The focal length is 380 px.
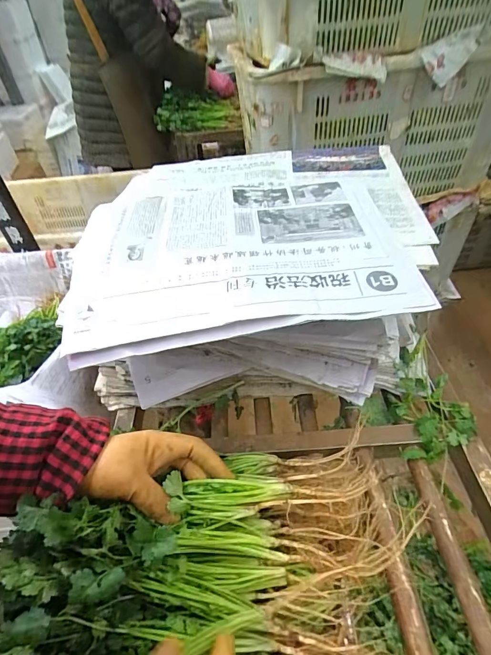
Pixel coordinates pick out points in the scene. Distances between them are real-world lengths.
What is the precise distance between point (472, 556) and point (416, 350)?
3.032ft

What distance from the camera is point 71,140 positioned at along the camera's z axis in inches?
65.64

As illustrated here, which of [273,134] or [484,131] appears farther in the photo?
[484,131]

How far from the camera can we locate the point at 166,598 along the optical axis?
31.2 cm

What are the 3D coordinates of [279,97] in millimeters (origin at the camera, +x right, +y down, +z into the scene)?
(68, -469, 776)

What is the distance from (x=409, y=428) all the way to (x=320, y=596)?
8.70 inches

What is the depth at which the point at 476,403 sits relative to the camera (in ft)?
4.771

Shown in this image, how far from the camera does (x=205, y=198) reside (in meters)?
0.530

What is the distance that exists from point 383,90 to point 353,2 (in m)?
0.176

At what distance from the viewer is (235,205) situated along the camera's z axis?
0.503 m

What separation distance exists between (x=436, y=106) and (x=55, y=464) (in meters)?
1.064

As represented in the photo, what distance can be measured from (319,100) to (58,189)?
994 millimetres

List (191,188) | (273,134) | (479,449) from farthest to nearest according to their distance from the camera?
(273,134) > (191,188) > (479,449)

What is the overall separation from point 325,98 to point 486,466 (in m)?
0.751

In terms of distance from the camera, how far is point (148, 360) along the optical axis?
508 mm

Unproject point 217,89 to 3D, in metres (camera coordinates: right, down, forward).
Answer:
(-0.104, -0.872, 1.400)

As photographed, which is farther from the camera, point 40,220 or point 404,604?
point 40,220

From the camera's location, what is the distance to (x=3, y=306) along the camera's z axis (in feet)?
2.899

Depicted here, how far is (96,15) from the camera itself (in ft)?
3.357

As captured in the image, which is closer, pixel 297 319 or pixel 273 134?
pixel 297 319

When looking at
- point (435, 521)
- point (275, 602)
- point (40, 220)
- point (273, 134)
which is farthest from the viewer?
point (40, 220)

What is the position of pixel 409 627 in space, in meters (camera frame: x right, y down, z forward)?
(0.147, 0.268, 0.341)

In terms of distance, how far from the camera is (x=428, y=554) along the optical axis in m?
1.097
